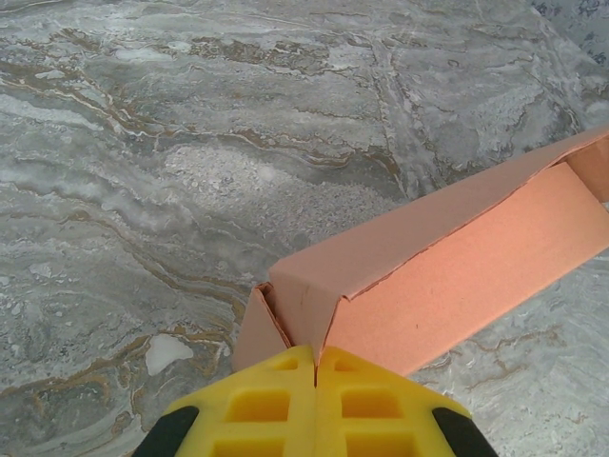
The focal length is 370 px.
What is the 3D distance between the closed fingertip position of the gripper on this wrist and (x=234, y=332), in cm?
11.2

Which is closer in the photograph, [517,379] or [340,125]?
[517,379]

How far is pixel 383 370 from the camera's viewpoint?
3.01 inches

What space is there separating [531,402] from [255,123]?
25.3cm

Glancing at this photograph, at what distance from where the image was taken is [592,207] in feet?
0.500

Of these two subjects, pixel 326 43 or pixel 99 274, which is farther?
pixel 326 43

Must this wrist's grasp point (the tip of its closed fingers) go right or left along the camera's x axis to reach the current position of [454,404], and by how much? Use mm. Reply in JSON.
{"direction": "right", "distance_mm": 24}

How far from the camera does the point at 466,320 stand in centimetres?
12.6

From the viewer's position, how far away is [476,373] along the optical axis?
0.714ft

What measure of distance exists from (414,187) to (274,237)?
11.8 centimetres

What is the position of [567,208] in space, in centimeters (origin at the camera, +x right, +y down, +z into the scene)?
(10.5, -0.8, 15.0)

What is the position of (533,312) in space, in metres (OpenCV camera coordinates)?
(0.152, 0.057, 0.250)

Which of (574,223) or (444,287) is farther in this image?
(574,223)

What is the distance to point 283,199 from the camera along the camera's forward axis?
245 millimetres

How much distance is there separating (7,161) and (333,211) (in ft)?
0.638

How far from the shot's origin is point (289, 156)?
265mm

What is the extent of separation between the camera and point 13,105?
0.754ft

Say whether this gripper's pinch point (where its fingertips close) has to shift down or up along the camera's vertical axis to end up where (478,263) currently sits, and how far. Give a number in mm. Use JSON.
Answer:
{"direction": "up", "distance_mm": 23}

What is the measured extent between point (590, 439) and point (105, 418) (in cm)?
26.2

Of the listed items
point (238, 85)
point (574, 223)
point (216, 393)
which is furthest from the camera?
point (238, 85)

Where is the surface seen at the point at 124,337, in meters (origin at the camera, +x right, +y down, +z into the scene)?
(-0.090, 0.053, 0.181)

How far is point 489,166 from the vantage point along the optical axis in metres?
0.315

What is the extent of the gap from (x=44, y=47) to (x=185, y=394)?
25.5 centimetres

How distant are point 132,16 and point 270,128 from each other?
151 mm

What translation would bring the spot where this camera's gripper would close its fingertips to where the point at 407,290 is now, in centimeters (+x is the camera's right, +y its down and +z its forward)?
(3.2, -1.4, 3.2)

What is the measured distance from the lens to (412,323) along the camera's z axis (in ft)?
0.397

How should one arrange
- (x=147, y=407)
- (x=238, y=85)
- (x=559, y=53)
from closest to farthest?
(x=147, y=407) < (x=238, y=85) < (x=559, y=53)
